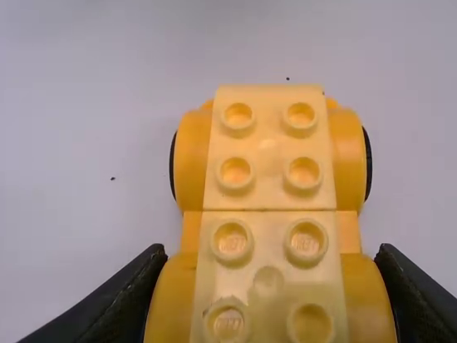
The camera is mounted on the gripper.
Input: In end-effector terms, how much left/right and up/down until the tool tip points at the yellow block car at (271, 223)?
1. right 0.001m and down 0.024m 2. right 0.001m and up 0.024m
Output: 2.
